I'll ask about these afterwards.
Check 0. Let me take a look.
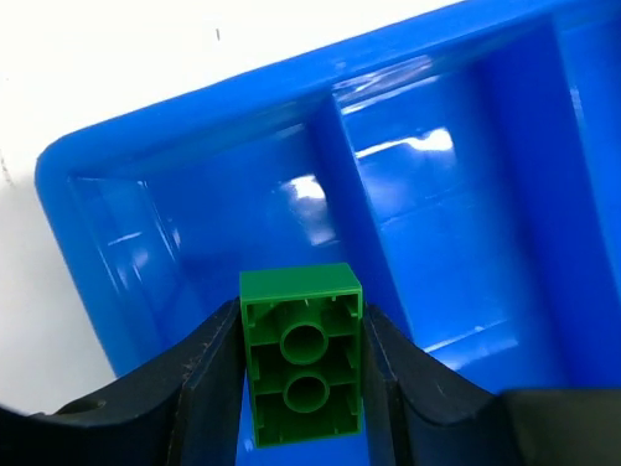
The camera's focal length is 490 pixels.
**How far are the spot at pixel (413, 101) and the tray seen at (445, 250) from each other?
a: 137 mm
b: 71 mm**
b: 71 mm

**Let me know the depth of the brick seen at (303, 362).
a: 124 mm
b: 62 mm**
a: 124 mm

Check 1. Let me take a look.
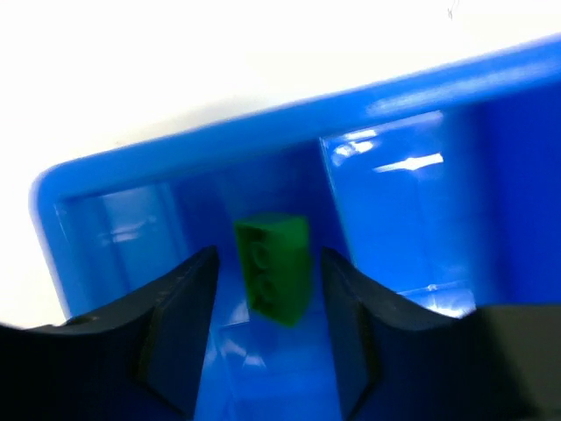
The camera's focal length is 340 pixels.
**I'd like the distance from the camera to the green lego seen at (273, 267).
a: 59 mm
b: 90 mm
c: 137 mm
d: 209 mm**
c: 137 mm

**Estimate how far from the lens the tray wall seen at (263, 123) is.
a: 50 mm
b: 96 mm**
b: 96 mm

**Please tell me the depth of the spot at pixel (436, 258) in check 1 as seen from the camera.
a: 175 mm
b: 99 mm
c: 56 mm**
a: 175 mm

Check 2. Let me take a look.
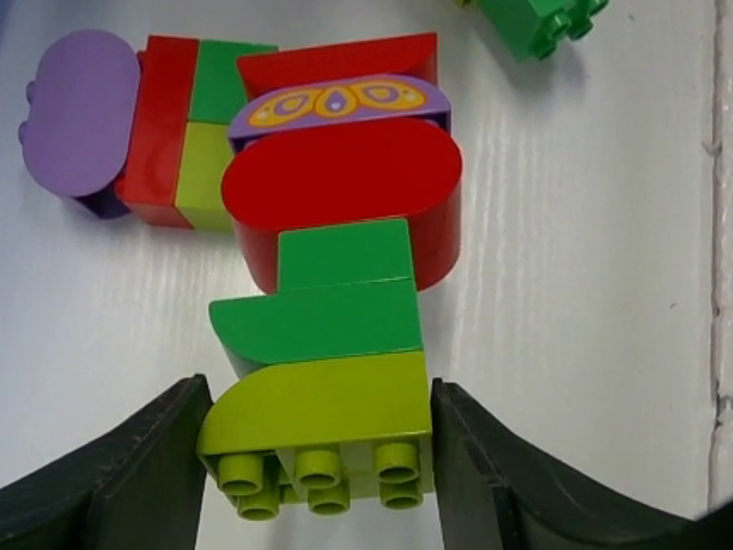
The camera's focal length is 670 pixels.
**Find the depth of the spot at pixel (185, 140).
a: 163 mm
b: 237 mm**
b: 237 mm

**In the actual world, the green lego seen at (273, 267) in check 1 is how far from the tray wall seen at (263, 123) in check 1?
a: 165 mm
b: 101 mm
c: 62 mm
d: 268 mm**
c: 62 mm

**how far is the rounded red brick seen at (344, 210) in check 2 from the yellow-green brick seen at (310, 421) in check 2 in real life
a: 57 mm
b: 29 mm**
a: 57 mm

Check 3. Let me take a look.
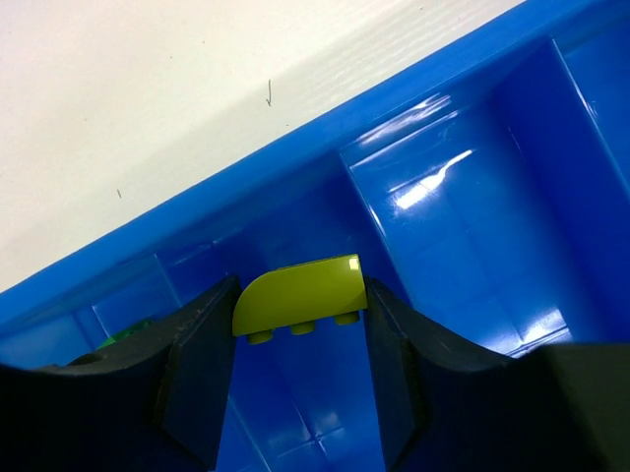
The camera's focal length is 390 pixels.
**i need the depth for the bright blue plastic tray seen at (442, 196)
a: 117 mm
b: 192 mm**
b: 192 mm

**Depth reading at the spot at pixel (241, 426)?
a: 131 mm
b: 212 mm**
b: 212 mm

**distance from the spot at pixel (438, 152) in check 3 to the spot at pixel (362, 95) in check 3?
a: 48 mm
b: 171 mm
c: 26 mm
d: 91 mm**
d: 91 mm

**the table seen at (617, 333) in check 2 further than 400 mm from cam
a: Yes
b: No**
b: No

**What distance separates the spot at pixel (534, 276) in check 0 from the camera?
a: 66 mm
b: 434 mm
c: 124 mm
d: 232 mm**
d: 232 mm

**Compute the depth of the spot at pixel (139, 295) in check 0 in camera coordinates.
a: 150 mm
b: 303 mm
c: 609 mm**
a: 150 mm

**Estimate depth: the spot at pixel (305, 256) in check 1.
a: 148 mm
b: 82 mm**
a: 148 mm

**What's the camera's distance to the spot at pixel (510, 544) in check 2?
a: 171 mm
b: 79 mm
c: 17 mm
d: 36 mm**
b: 79 mm

